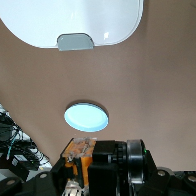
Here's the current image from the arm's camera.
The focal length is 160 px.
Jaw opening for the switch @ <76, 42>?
Edge to edge, the switch @ <76, 42> spans 1.1 inches.
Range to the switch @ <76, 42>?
From the look of it, the switch @ <76, 42> is 11.0 inches from the camera.
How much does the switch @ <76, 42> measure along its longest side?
Measured along its longest side, the switch @ <76, 42> is about 2.5 inches.
